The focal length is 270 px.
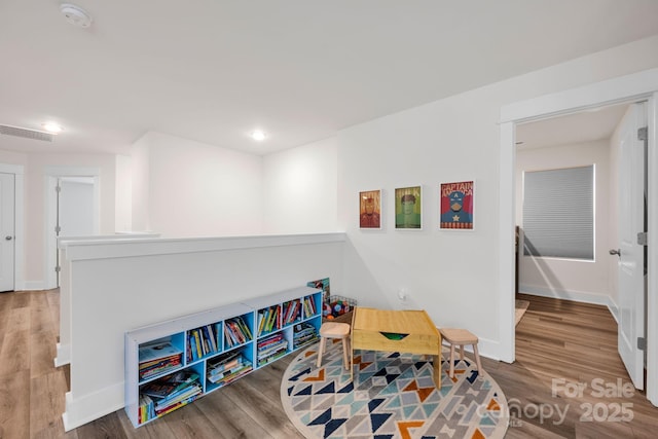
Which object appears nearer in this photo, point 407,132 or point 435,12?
point 435,12

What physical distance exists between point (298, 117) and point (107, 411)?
10.2 feet

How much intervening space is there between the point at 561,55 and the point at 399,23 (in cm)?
134

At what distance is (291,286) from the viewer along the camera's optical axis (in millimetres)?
3061

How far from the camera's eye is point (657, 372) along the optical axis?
6.03ft

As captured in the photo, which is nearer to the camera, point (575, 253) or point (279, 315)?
point (279, 315)

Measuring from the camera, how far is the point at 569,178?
4371 mm

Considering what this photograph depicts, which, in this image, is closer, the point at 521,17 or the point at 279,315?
the point at 521,17

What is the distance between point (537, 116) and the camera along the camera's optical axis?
227 cm

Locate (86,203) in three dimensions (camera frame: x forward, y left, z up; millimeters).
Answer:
(6328, 5599, 380)

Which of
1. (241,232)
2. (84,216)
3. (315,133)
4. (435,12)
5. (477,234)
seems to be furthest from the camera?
(84,216)

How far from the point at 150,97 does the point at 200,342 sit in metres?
2.39

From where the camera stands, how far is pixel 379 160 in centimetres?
329

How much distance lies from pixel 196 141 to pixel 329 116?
2.18 m

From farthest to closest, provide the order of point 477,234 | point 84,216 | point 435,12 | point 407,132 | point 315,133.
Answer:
point 84,216 > point 315,133 > point 407,132 > point 477,234 > point 435,12

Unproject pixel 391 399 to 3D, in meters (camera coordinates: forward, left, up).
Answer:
(1.93, -0.44, -1.27)

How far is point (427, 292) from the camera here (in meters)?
2.89

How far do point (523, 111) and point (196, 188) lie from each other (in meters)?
4.09

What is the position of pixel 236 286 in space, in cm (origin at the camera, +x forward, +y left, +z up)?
(258, 87, -63)

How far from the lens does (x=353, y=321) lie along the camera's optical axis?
2324 millimetres

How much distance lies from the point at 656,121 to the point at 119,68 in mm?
3944

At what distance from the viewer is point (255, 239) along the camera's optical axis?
2.68 metres

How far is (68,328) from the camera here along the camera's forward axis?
8.08ft
